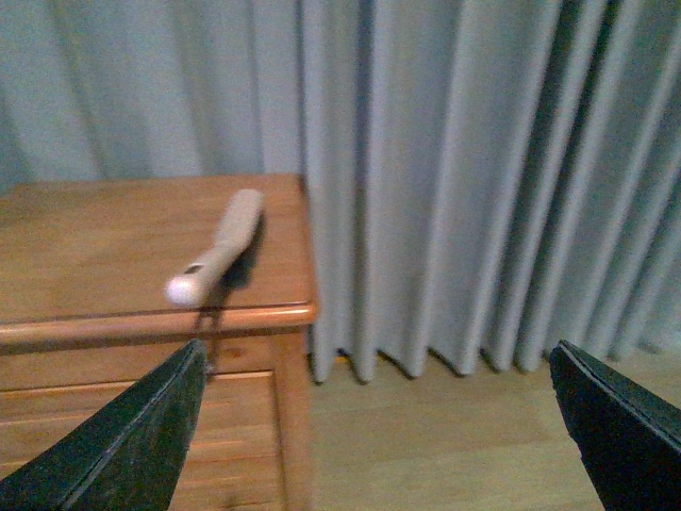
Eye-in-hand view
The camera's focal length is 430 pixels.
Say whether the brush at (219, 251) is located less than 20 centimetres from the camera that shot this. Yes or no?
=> no
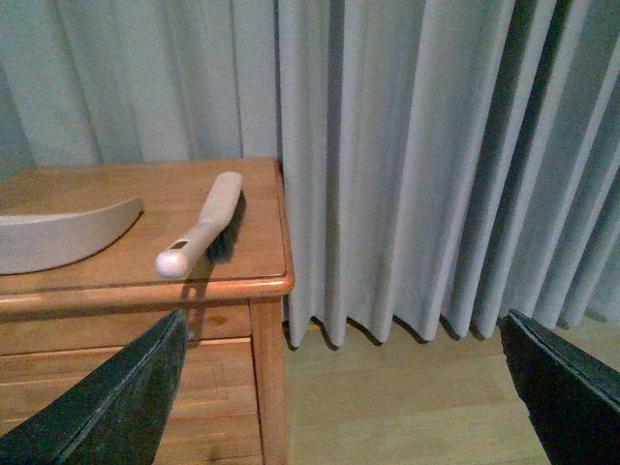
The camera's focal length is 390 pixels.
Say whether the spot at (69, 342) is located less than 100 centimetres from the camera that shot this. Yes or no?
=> yes
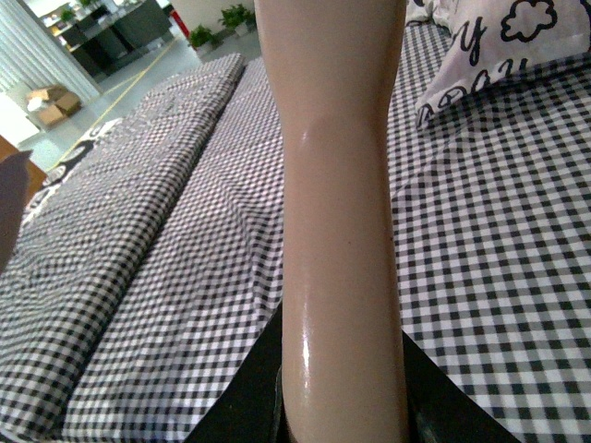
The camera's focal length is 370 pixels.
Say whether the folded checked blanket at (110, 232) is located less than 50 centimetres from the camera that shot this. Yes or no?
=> no
